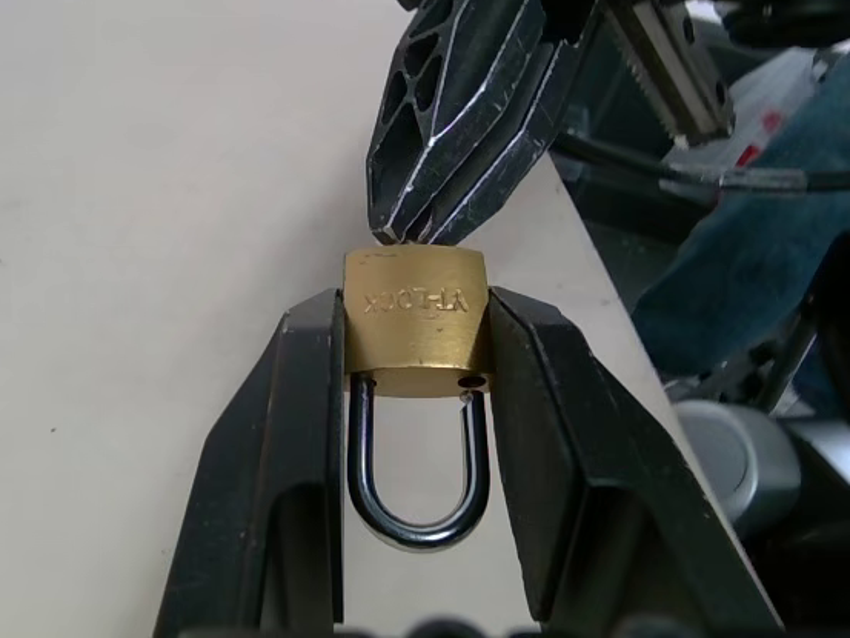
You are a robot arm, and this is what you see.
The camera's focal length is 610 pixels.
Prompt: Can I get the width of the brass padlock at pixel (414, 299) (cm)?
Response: 2.1 cm.

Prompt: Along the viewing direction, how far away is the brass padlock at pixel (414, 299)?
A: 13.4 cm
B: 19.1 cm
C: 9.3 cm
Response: C: 9.3 cm

